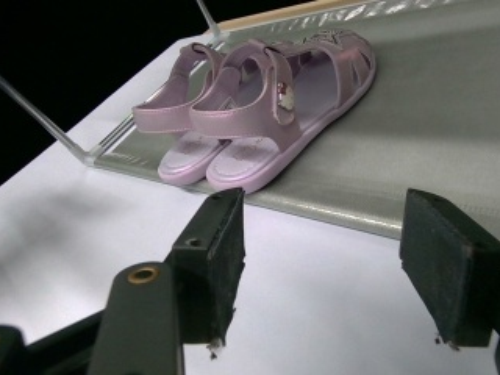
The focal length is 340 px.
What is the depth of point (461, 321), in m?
0.073
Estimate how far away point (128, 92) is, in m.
0.516
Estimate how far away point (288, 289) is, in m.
0.174
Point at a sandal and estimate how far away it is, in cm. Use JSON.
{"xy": [271, 121], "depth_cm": 19.9}
